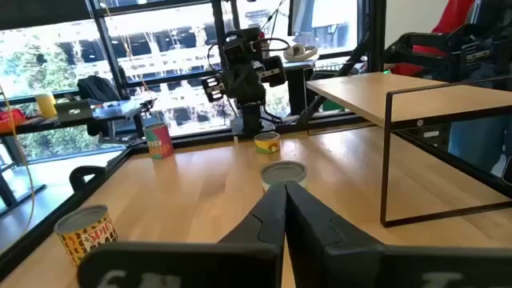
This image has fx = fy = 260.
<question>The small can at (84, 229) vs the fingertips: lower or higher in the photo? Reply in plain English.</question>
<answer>In the photo, the small can at (84, 229) appears lower than the fingertips.</answer>
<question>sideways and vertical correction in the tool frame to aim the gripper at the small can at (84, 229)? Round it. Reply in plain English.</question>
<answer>The gripper should go 24 centimetres left and 16 centimetres down.</answer>
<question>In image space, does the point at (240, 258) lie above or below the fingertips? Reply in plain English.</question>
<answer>In the camera image, the point at (240, 258) is below the fingertips.</answer>
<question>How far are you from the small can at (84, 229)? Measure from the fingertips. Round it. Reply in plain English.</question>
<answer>Around 34 centimetres, I'd say.</answer>
